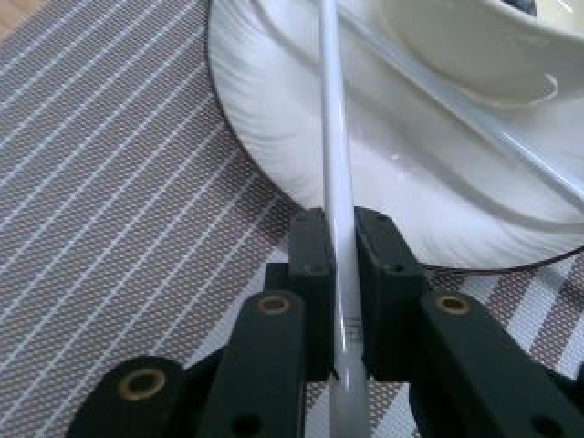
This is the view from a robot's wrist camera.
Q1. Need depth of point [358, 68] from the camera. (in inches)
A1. About 6.7 inches.

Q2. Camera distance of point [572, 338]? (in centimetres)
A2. About 15.0 centimetres.

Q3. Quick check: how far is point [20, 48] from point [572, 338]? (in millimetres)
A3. About 259 millimetres.

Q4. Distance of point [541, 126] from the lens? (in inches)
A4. About 6.5 inches.

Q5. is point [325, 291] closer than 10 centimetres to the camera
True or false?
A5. True.

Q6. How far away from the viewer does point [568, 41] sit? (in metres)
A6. About 0.098 metres.

